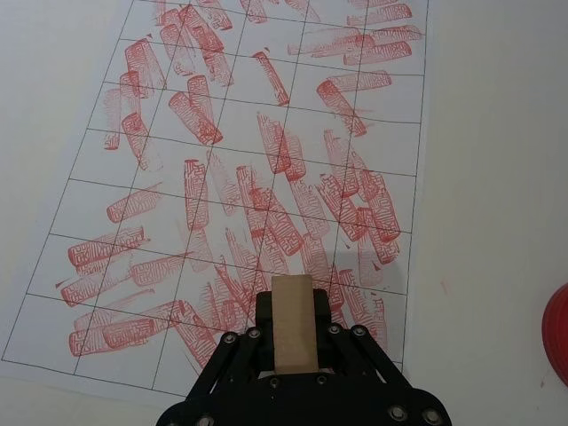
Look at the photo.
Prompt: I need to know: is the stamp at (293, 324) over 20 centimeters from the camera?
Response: no

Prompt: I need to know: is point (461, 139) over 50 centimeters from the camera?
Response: no

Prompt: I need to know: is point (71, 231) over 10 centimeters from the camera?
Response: yes

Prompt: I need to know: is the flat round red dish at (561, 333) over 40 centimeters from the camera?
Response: no

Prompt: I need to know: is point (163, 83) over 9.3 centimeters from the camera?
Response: yes

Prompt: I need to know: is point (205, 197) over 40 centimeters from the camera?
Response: no

